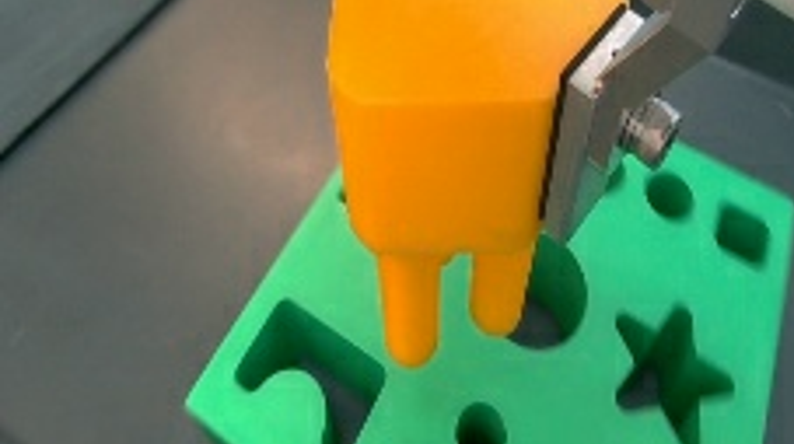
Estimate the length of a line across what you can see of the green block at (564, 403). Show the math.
True size ~ 24.9 cm
Edge pixels: (218, 351), (761, 433)
Size in the image = sqrt((761 - 218)**2 + (433 - 351)**2) = 549 px
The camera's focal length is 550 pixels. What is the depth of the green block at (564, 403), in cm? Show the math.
Distance = focal length * true size / size in the image = 550 * 24.9 / 549 = 24.9 cm
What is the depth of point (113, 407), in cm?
29.4
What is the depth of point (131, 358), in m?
0.307
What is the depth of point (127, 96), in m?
0.402
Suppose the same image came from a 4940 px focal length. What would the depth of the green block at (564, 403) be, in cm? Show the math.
Distance = focal length * true size / size in the image = 4940 * 24.9 / 549 = 224.1 cm
